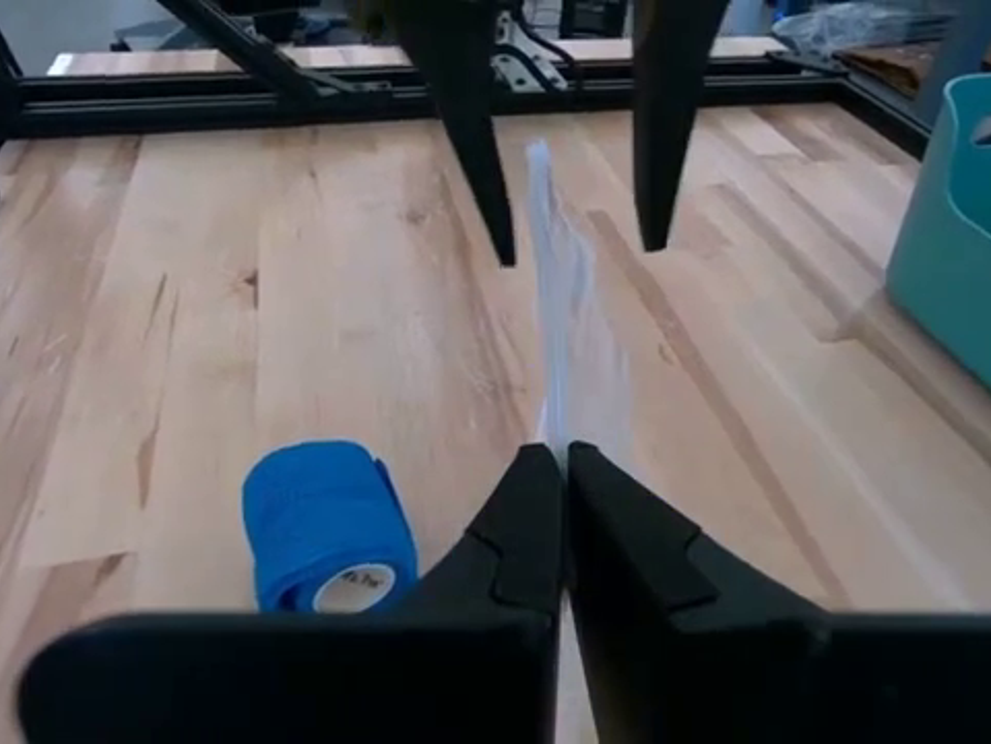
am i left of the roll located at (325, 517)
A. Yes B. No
B.
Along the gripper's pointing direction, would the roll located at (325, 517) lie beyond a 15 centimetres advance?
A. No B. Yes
A.
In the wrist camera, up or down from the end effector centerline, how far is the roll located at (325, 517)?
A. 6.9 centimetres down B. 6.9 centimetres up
A.
